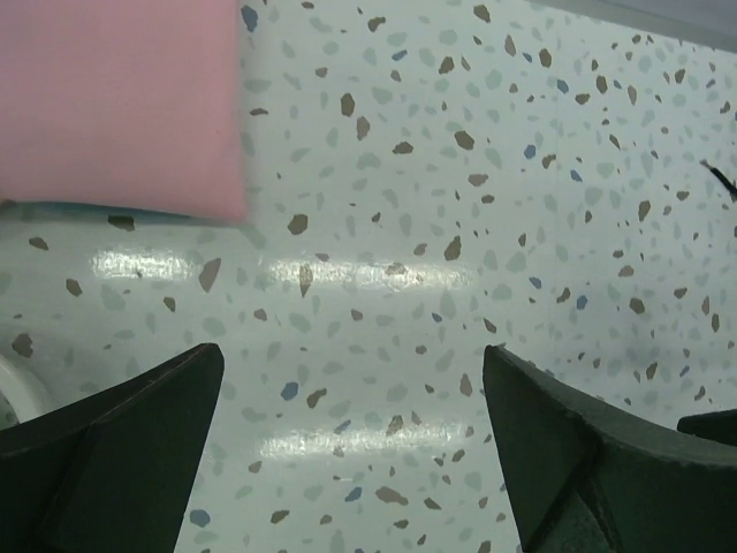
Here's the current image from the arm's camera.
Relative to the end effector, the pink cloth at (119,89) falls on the left.
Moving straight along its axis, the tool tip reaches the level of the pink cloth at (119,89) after 19 cm.
